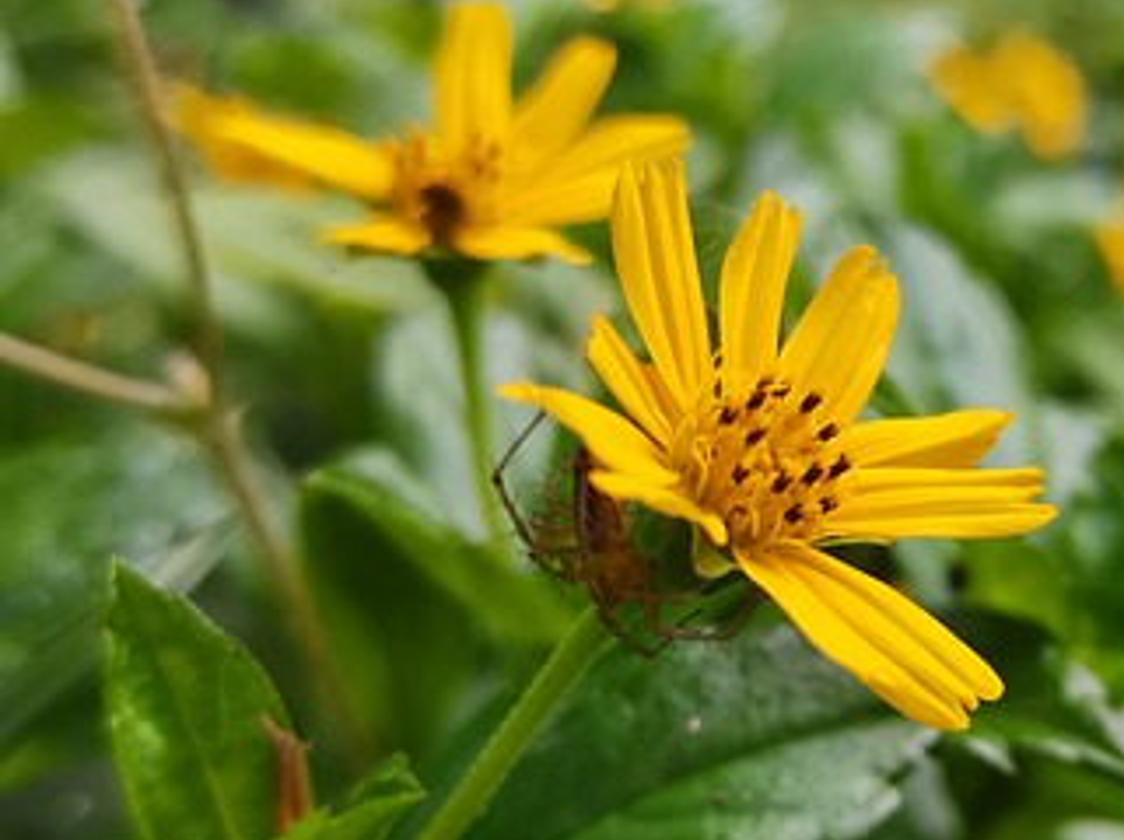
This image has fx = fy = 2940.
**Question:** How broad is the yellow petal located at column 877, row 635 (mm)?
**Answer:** roughly 5 millimeters

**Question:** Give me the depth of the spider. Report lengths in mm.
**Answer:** roughly 159 millimeters

